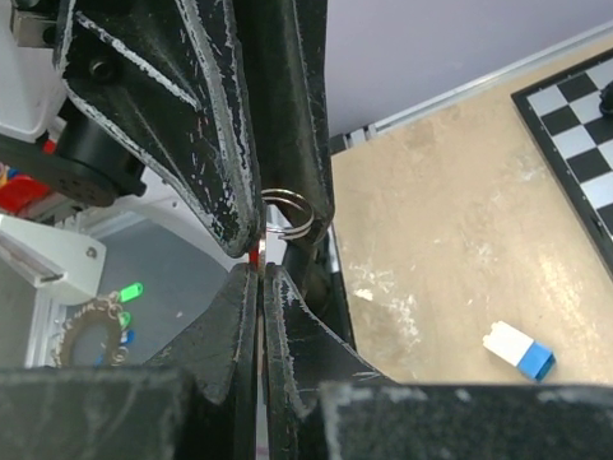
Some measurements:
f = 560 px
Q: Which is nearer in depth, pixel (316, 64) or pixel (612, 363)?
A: pixel (316, 64)
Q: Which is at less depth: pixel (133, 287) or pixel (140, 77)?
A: pixel (140, 77)
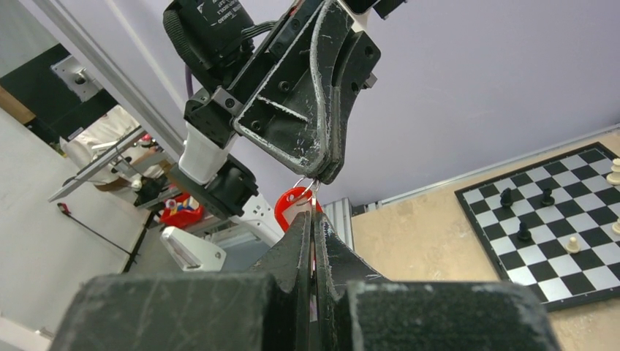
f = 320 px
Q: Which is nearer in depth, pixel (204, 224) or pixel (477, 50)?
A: pixel (477, 50)
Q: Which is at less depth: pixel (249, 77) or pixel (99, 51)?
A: pixel (249, 77)
